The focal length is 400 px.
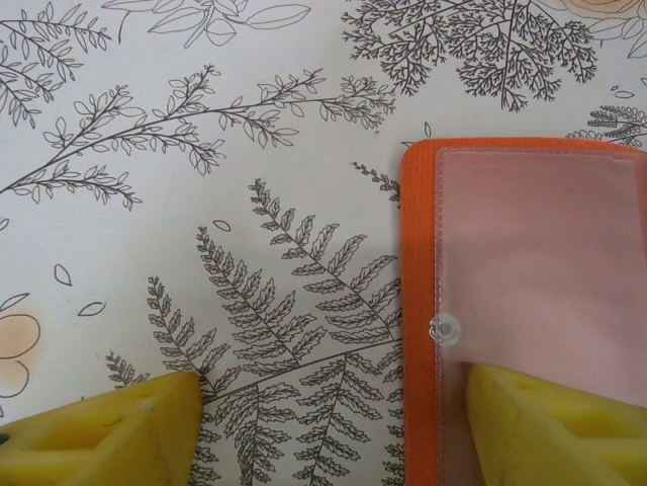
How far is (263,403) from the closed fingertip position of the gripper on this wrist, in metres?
0.018

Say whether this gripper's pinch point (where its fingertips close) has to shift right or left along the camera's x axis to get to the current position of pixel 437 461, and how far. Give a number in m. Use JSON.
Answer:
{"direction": "right", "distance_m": 0.024}

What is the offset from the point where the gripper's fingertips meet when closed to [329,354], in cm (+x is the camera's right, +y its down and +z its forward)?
(-0.1, -0.6, 0.7)

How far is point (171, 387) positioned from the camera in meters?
0.081

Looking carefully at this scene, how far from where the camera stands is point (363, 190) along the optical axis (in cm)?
11.1

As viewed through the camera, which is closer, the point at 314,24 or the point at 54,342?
the point at 54,342

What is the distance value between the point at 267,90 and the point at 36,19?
0.245ft

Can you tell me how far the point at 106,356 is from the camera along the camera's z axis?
98 millimetres

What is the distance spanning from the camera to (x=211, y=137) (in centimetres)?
11.3

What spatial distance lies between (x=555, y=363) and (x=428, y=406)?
36mm

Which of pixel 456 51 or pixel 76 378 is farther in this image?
pixel 456 51

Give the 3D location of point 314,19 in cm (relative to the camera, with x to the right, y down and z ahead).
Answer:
(-0.4, -7.1, 12.5)

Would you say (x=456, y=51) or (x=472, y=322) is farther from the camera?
(x=456, y=51)

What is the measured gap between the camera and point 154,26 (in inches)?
4.77

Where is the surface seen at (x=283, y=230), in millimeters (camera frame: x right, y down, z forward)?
(-12, -4, 108)

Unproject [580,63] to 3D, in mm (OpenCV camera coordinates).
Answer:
(82, -58, 125)

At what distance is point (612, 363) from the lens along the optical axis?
3.94 inches

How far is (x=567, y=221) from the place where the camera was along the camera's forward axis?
0.346 ft

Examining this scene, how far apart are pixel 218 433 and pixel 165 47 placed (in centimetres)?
11.2

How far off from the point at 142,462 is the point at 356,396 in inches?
1.98

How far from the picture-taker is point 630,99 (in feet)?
0.403

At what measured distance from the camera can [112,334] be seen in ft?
0.325

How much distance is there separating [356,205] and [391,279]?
0.023 metres

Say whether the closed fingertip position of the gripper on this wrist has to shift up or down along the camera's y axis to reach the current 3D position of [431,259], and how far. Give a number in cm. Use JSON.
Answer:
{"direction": "up", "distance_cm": 3.0}
